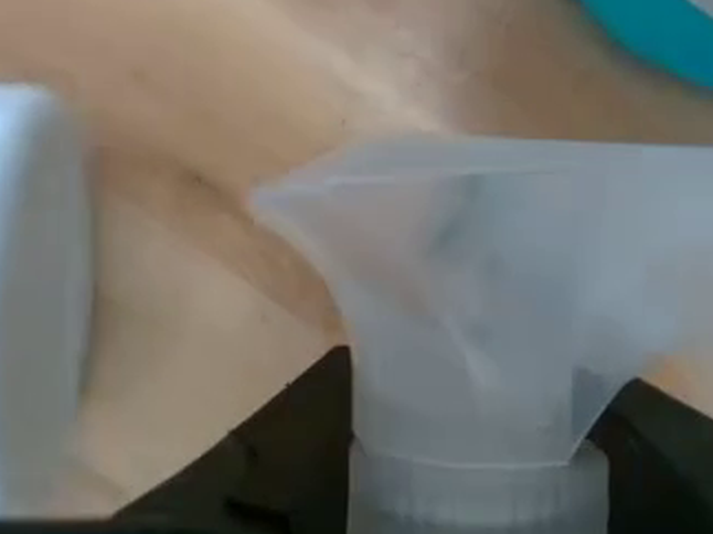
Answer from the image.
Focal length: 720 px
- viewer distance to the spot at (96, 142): 5.2in.
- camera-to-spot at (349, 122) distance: 5.1in.
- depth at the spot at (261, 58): 5.1in.
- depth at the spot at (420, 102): 5.1in.
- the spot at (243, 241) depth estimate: 5.2in.
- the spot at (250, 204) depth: 5.1in.
